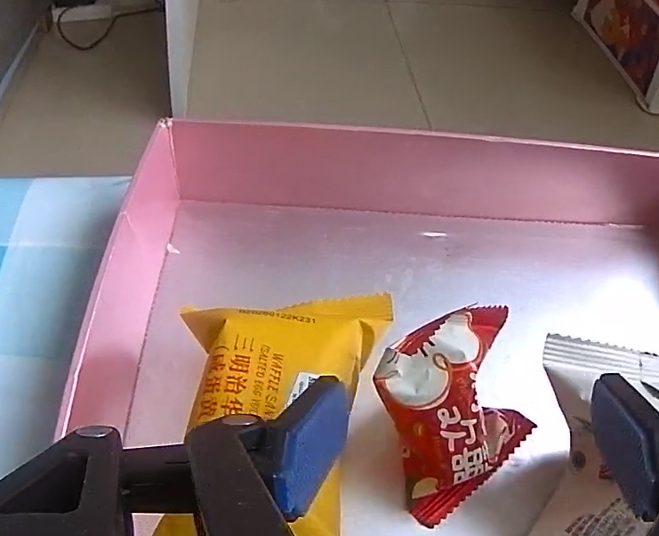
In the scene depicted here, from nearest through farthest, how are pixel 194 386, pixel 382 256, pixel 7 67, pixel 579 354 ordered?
pixel 579 354 → pixel 194 386 → pixel 382 256 → pixel 7 67

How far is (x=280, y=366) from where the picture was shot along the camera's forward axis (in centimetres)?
19.3

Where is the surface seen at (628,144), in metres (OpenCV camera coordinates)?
(0.434, -0.181, 0.891)

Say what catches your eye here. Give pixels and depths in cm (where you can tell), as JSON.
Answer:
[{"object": "red wrapped candy", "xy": [449, 416], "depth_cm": 19.3}, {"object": "pink box", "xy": [382, 149], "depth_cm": 27.1}, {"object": "yellow waffle packet", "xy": [267, 371], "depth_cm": 19.0}, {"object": "white packet", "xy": [646, 382]}]

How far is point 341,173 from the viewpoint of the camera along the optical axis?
0.282 metres

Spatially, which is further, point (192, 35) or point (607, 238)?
point (192, 35)

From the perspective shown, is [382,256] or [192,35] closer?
[382,256]

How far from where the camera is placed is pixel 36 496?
0.276 ft

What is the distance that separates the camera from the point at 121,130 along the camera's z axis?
2.723ft

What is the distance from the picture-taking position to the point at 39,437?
0.717ft

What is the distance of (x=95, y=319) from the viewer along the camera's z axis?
0.206 meters

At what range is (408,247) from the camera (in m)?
0.283

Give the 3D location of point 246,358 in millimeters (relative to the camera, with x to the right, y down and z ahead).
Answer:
(-25, 26, 193)

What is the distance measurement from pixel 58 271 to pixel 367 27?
0.891m

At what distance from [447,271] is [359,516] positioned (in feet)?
0.372

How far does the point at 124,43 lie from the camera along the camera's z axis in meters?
0.969

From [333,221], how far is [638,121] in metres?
0.825

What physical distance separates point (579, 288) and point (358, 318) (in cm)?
11.0
